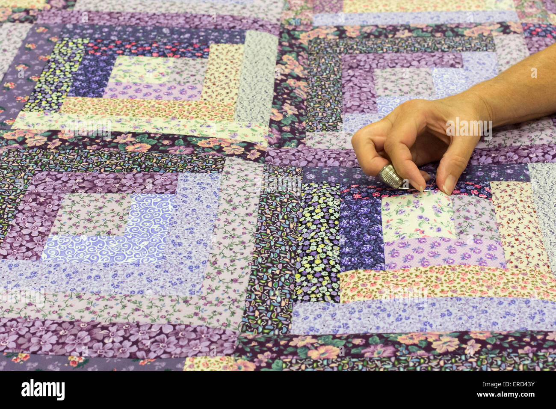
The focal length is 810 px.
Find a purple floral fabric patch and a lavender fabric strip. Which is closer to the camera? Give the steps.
Purple floral fabric patch: pixel (443, 253), depth ≈ 57.6 cm
Lavender fabric strip: pixel (158, 20), depth ≈ 80.1 cm
Comparison: 57.6 < 80.1
Closer: purple floral fabric patch
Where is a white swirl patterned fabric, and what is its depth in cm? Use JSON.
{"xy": [124, 246], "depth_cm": 58.9}
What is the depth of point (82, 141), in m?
0.67
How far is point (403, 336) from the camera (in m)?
0.54
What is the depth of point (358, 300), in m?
0.56
